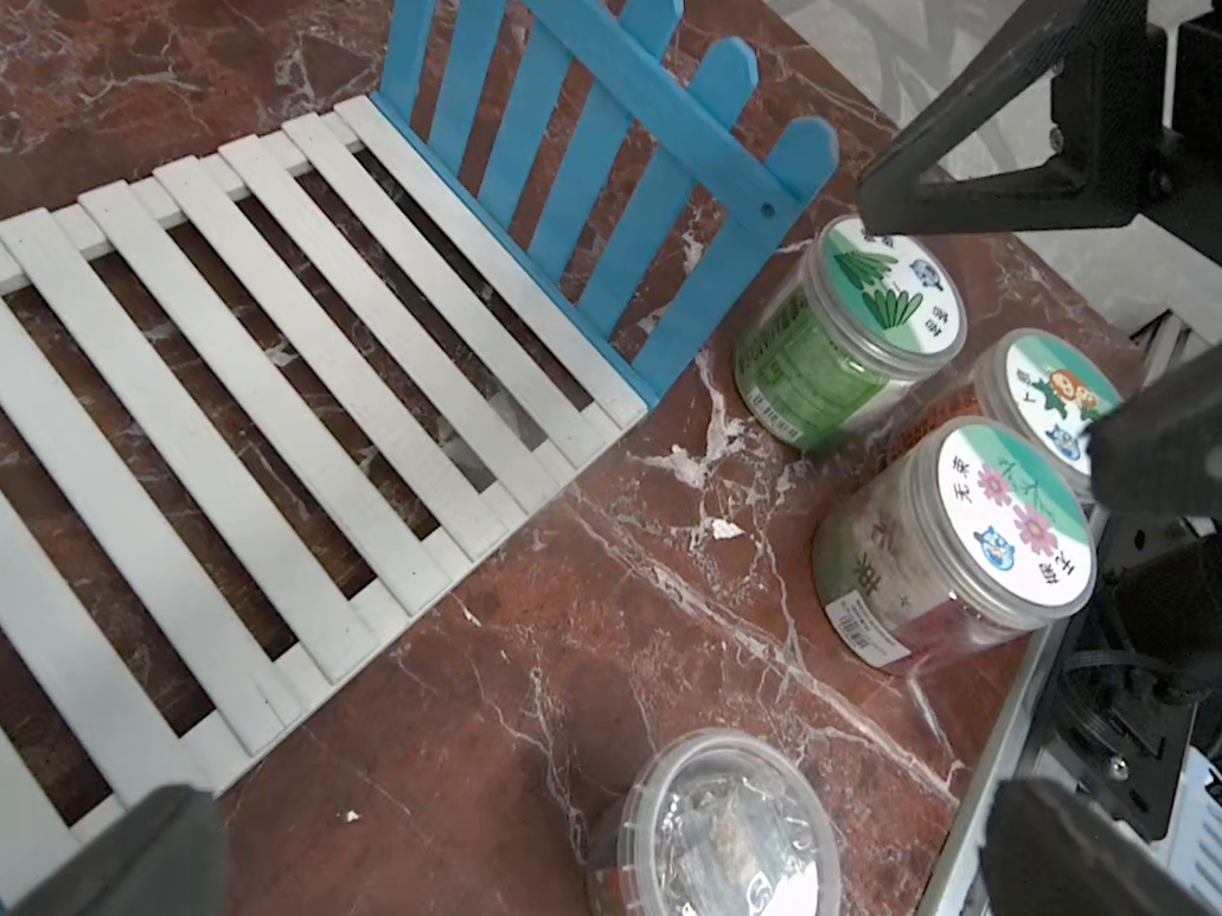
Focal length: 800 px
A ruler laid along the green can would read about 116 millimeters.
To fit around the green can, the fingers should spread 75 millimeters.
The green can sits 359 millimeters from the camera.
